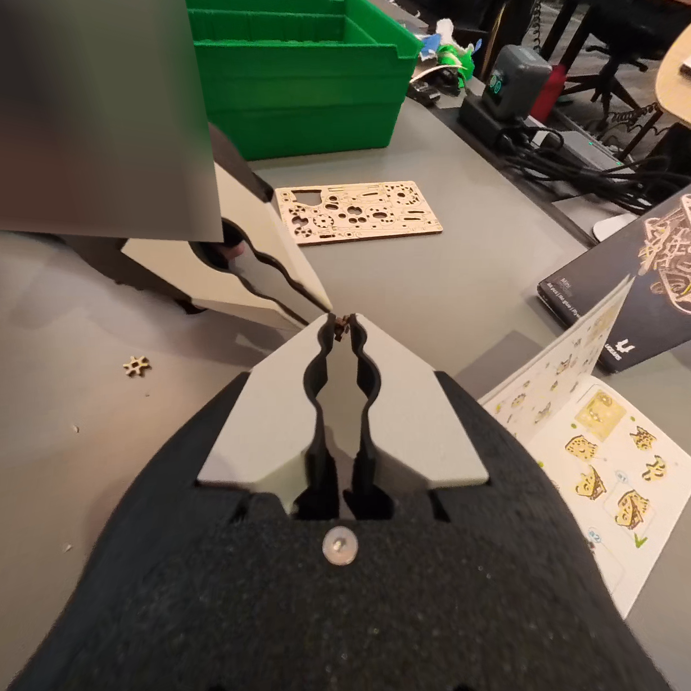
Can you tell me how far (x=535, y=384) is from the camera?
15.6 cm

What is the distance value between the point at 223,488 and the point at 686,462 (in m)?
0.309

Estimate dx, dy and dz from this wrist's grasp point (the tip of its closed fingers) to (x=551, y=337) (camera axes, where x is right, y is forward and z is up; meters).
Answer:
(0.181, 0.102, -0.008)

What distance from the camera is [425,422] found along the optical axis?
0.253 feet

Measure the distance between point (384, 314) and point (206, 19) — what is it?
0.453 m

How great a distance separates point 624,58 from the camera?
1.891 meters

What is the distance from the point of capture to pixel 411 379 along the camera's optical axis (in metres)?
0.092

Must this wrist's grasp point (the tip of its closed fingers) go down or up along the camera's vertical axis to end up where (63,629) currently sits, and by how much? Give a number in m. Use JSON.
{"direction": "down", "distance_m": 0.058}

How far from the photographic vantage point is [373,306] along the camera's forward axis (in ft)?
0.825

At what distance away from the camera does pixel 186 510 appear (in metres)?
0.058

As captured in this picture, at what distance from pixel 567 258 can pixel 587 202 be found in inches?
5.33

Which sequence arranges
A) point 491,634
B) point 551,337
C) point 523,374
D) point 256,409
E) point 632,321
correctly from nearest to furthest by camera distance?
point 491,634 < point 256,409 < point 523,374 < point 632,321 < point 551,337

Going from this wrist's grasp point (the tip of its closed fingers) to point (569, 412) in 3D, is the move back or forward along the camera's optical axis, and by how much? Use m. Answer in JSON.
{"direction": "forward", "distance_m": 0.063}

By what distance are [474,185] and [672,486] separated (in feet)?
1.140

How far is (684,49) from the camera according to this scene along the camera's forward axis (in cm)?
24.2

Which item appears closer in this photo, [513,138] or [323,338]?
[323,338]

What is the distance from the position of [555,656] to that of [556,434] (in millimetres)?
208

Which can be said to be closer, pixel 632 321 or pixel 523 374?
pixel 523 374

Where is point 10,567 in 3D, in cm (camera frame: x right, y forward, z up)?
(-16.5, 14.3, -10.9)

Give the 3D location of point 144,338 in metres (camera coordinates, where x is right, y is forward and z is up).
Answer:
(-0.148, 0.213, 0.005)

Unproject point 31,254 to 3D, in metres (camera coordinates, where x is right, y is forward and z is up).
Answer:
(-0.261, 0.240, 0.075)

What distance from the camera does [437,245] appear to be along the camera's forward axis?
0.302 meters

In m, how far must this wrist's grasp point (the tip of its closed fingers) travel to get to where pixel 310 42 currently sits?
0.483

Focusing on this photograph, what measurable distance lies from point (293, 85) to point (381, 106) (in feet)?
0.357

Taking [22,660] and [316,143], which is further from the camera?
[316,143]

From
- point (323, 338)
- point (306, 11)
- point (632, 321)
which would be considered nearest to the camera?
point (323, 338)

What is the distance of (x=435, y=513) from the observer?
0.061 m
